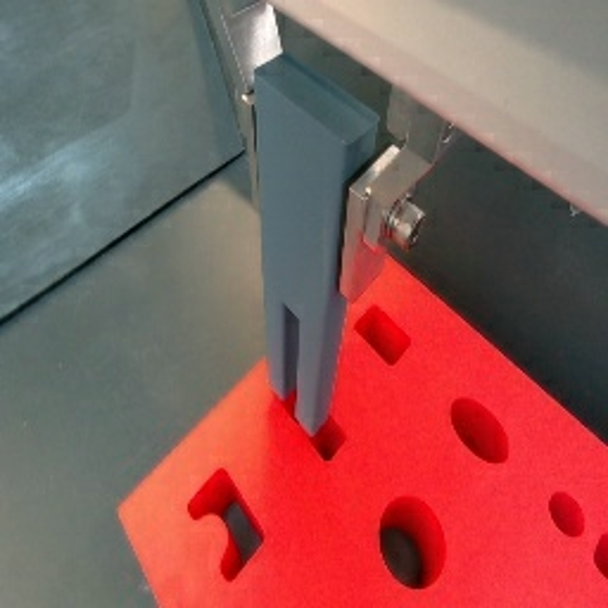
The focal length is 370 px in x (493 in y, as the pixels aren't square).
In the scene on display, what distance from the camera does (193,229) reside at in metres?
0.388

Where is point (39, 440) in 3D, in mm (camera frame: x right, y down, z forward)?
(-199, 79, 283)

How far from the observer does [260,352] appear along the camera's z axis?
316 mm

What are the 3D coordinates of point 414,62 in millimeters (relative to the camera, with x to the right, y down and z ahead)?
(24, -36, 74)

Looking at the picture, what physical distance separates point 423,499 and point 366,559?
4.1 centimetres

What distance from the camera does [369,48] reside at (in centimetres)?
8.0

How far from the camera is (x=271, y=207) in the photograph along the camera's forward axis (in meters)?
0.143

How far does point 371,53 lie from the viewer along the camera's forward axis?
0.262 ft

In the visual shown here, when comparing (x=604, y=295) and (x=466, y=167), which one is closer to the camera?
(x=604, y=295)

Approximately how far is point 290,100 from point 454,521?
0.612 ft

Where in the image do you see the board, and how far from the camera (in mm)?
[509,511], 204 mm

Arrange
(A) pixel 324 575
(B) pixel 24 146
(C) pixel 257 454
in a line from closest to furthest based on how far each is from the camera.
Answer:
1. (A) pixel 324 575
2. (C) pixel 257 454
3. (B) pixel 24 146

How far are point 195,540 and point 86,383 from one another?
16.6 cm

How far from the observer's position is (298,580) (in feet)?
0.627

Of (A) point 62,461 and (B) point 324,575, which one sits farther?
(A) point 62,461

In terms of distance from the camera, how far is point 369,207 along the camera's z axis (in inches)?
4.23

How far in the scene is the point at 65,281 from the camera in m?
0.359

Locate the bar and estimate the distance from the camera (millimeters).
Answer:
[305,264], 144 millimeters

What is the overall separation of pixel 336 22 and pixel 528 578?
21.7 centimetres
